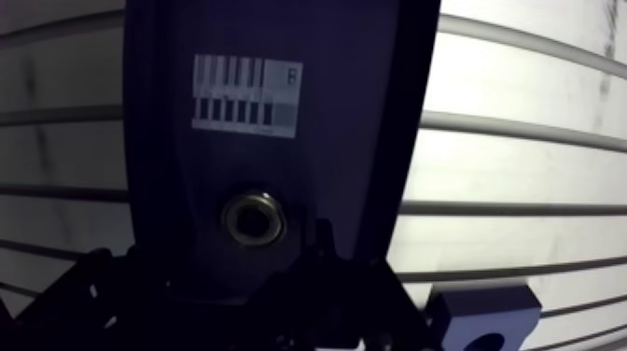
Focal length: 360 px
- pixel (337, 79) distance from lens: 0.16 metres
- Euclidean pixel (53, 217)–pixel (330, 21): 0.21 metres
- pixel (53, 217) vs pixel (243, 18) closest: Pixel (243, 18)
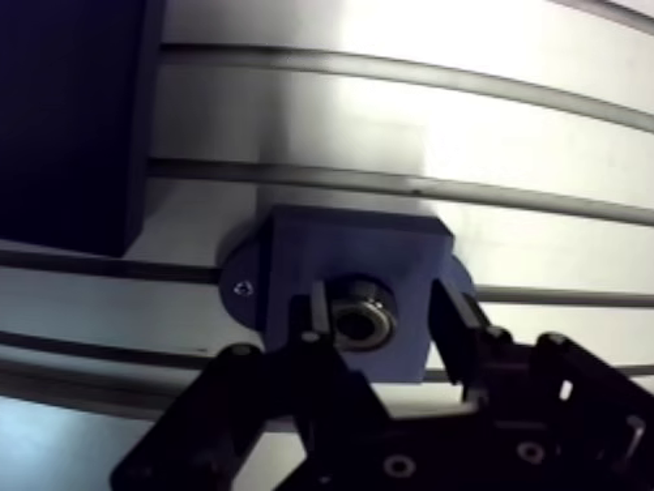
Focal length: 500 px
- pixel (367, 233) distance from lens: 0.20 metres
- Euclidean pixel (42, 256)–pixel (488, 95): 0.23 metres
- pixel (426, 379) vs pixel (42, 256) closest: Pixel (42, 256)
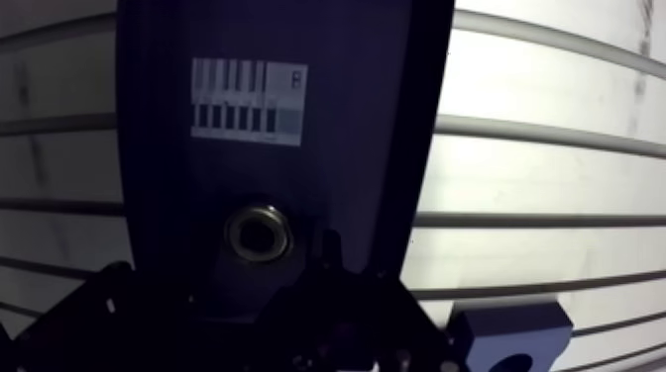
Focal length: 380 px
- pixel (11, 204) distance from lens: 0.19 metres
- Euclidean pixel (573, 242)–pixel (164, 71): 0.24 metres
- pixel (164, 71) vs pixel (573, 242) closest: Pixel (164, 71)
